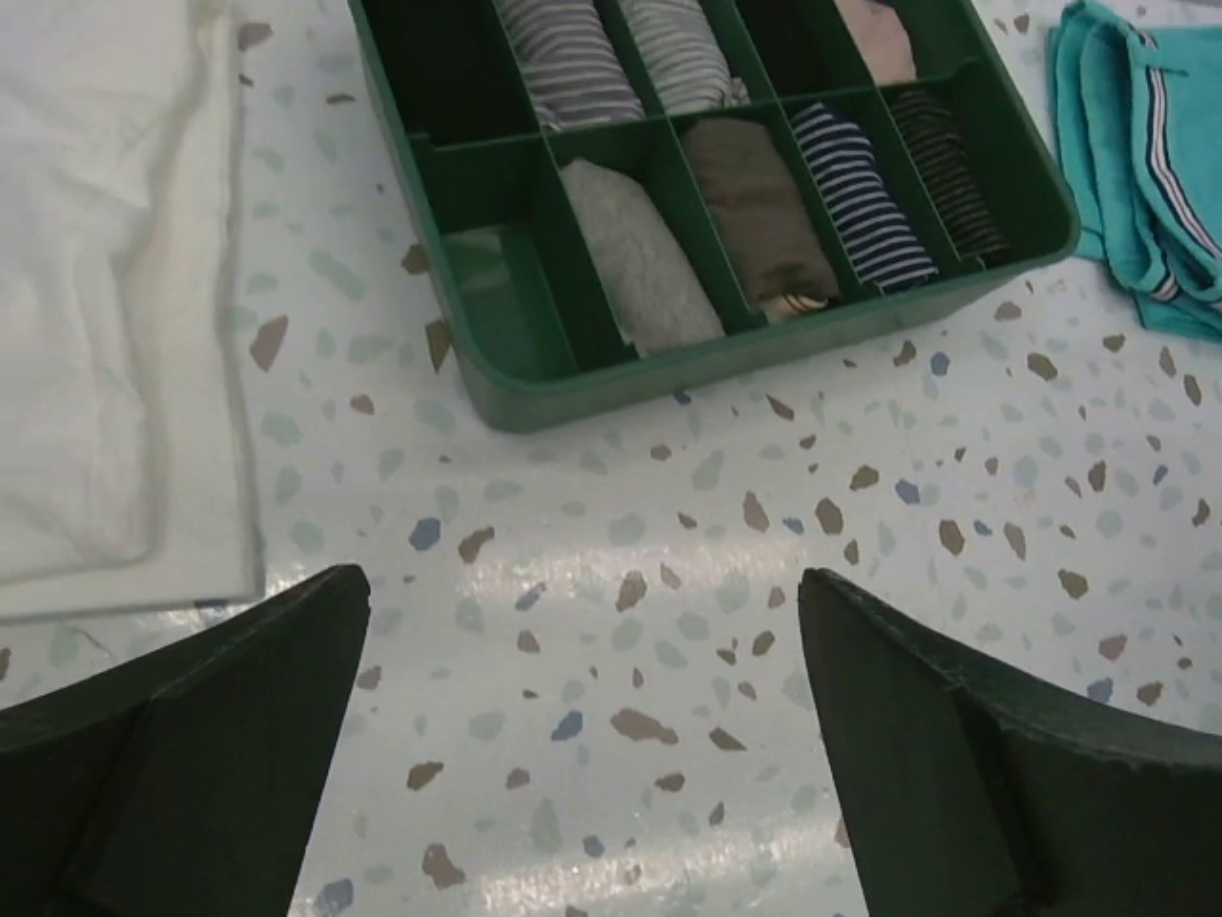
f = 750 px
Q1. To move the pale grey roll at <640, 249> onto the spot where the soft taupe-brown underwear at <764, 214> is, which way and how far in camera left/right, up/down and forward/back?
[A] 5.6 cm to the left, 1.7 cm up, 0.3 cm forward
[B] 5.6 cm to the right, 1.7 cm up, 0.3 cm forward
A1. B

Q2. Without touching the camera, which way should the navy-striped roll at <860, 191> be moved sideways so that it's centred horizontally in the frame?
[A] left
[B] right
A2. A

